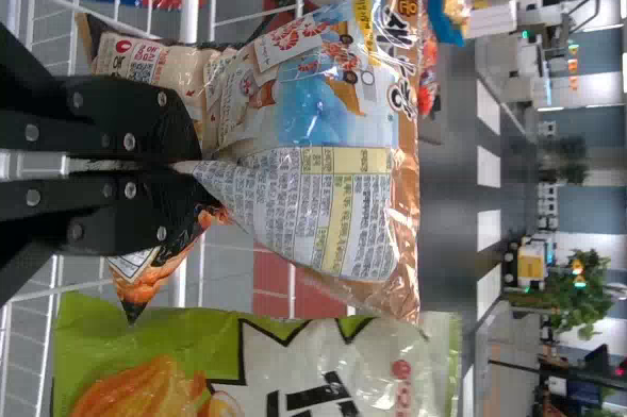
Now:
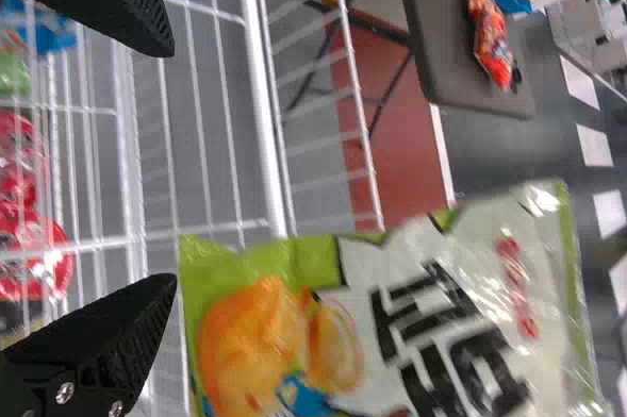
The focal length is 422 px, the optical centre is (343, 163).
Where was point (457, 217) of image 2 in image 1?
[362, 328]
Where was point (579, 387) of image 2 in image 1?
out of view
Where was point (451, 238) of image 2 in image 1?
[354, 349]
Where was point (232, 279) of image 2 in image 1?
[121, 352]
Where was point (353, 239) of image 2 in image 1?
[259, 330]
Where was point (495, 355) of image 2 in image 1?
out of view
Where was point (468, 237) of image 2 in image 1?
[370, 354]
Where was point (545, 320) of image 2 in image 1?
out of view
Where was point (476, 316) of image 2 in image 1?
out of view
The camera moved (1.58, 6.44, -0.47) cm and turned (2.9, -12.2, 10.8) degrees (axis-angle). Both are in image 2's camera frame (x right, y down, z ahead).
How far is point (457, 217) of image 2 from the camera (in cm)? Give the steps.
In image 1: (362, 328)
Lens distortion: small
With the camera's turn undone = (362, 328) rotated by (-2.9, 12.2, -10.8) degrees = (491, 345)
Parallax in y = 345 - 217 = 128 px
Pixels from centre = 345 - 163 = 182 px
Depth = (focal length × move down - pixels from centre × move ahead) / parallax = (422 × 6.44 - 182 × (-0.47)) / 128 = (2717.68 - (-85.54)) / 128 = 2803.22 / 128 = 21.9 cm
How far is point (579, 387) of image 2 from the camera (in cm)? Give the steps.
In image 1: out of view, so can't triangulate
Estimated depth ≈ 17.6 cm
